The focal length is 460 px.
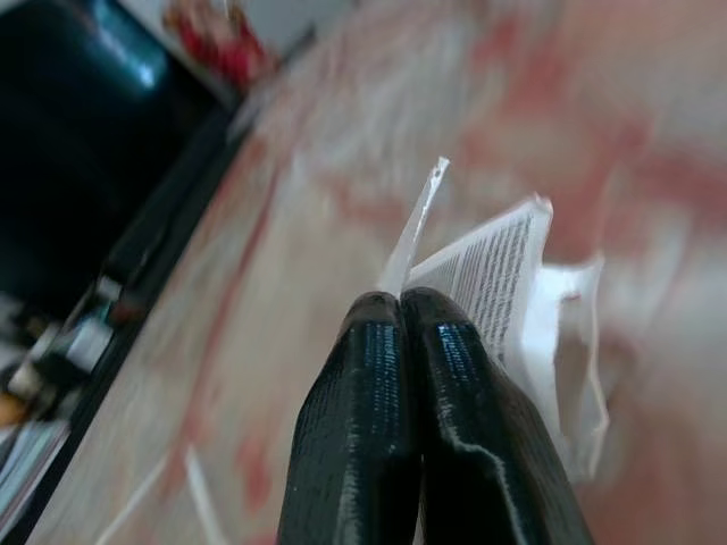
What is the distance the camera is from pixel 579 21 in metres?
0.267

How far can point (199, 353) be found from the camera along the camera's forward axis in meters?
0.332

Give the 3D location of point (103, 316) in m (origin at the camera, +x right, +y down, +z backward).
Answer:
(-0.586, 0.102, -1.016)

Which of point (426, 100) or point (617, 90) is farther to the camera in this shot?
point (426, 100)

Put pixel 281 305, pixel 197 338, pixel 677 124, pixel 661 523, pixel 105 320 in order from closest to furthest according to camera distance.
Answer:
pixel 661 523
pixel 677 124
pixel 281 305
pixel 197 338
pixel 105 320

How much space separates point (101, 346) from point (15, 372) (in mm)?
255

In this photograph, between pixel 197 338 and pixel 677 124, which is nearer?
pixel 677 124

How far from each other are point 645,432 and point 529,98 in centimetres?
19.2

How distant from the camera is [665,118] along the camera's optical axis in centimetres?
18.4

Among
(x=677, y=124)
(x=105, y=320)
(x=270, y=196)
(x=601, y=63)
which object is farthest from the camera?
(x=105, y=320)

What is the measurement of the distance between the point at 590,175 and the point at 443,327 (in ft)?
0.499

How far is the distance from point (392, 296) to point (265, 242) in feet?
0.975

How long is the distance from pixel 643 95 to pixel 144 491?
1.067ft

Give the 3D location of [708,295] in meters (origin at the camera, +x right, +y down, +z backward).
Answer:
(0.100, 0.008, -0.134)

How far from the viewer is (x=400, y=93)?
1.239 feet

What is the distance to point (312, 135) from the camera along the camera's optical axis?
46.0 centimetres

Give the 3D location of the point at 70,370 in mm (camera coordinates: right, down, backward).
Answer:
(-612, 208, -941)

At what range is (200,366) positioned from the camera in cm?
31.8

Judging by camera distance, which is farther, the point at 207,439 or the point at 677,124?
the point at 207,439

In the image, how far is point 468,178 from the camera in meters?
0.243

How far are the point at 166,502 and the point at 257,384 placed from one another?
0.075 meters

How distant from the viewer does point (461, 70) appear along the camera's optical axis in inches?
12.92

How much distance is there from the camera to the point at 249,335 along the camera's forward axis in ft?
0.978
